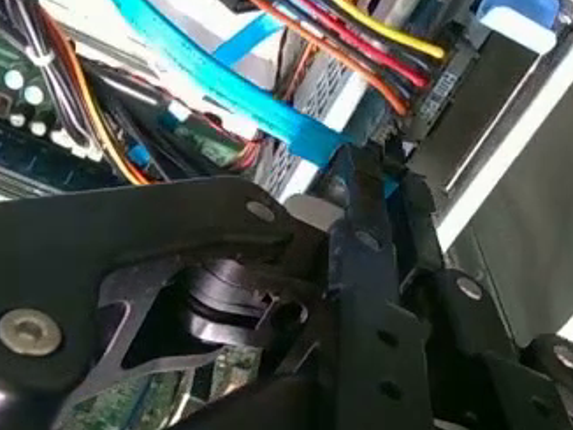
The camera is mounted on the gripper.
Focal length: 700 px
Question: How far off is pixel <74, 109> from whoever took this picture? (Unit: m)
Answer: Depth: 0.260 m.

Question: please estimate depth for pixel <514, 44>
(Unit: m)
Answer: Looks like 0.155 m.

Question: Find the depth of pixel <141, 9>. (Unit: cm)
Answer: The depth is 16.9 cm.

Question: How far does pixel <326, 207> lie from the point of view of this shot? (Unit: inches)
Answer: Looks like 5.2 in.

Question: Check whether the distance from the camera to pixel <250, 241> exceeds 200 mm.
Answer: no

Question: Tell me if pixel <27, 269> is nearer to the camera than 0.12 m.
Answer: yes

